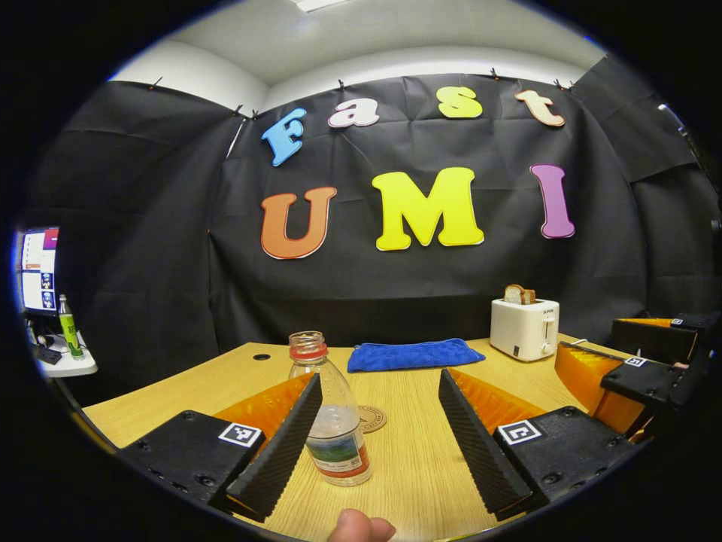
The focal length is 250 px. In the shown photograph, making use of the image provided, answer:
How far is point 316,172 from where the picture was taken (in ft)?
2.581

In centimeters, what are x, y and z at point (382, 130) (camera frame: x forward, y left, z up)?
(75.0, -6.5, 59.2)

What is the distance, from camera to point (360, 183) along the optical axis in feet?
2.424

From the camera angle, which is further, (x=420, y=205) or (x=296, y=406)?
(x=420, y=205)

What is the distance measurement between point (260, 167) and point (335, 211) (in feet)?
1.415

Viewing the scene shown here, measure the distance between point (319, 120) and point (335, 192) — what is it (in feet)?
1.488

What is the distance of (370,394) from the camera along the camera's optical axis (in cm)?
38.9

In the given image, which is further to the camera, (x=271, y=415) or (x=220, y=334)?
(x=220, y=334)

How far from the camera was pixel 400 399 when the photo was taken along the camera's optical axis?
0.362 meters

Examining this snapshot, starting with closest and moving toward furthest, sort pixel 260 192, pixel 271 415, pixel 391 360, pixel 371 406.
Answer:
pixel 271 415
pixel 371 406
pixel 391 360
pixel 260 192

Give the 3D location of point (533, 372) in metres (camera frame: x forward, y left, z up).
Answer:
(0.358, -0.350, -0.237)

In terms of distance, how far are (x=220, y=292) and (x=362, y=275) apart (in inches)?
21.24

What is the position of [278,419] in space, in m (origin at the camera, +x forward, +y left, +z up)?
(0.086, 0.040, -0.077)

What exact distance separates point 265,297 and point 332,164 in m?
0.568

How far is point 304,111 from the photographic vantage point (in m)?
0.855

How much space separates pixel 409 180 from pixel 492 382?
669mm

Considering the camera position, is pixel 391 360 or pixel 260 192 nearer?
pixel 391 360

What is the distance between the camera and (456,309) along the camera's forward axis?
2.144 ft

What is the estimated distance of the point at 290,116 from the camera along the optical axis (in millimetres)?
866

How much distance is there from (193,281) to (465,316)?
0.942 metres

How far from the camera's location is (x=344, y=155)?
30.35 inches

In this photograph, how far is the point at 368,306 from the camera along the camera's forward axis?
686 mm

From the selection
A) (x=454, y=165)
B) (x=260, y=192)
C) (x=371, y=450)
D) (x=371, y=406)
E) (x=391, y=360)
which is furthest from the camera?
(x=260, y=192)
